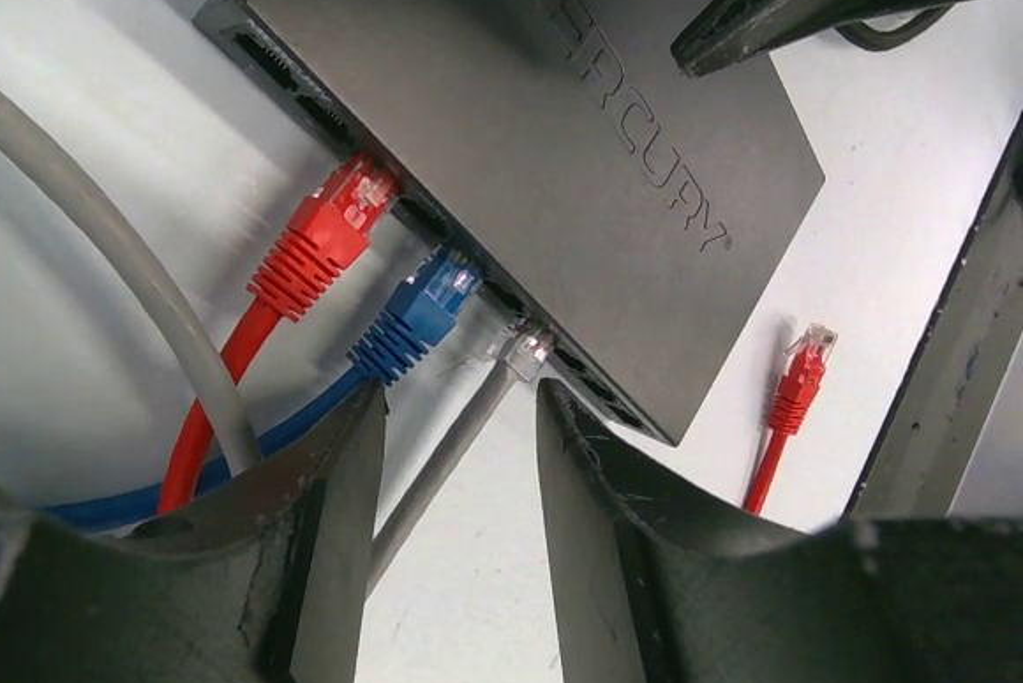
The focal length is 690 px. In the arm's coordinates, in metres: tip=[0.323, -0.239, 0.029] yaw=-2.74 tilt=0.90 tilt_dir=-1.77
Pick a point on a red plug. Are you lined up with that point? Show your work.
Red plug: pixel (798, 390)
Going straight down, the gripper lands at: (403, 377)
Gap right in the image ≈ 0.168 m
Gap up in the image ≈ -0.032 m
Image right, in the arm's axes = (cos(yaw), sin(yaw)) = (cos(-2.74), sin(-2.74)) = (-0.920, -0.391)
Image up, in the arm's axes = (-sin(yaw), cos(yaw)) = (0.391, -0.920)
Move = gap right * image right + gap up * image up = 0.168 * (-0.920, -0.391) + (-0.032) * (0.391, -0.920) = (-0.167, -0.036) m
New position = tip + move = (0.323, -0.239) + (-0.167, -0.036) = (0.156, -0.275) m
Length of the move = sqrt((-0.167)^2 + (-0.036)^2) = 0.171 m
Lined up (within 0.02 m)? 0.171 >= 0.02, so no
